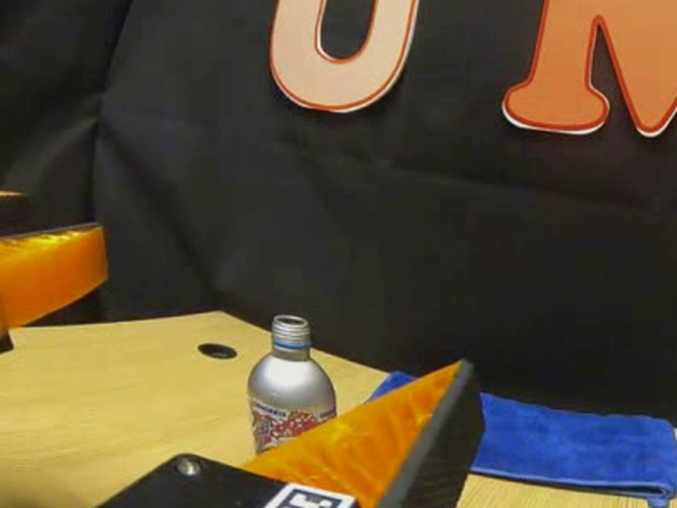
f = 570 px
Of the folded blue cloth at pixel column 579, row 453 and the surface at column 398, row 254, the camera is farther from the surface at column 398, row 254.
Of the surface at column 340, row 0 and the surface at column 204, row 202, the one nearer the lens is the surface at column 340, row 0.
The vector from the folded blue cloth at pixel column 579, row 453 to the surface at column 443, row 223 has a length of 321 millimeters.
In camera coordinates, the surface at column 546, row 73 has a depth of 502 millimeters.
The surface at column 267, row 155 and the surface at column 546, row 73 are 415 millimeters apart.
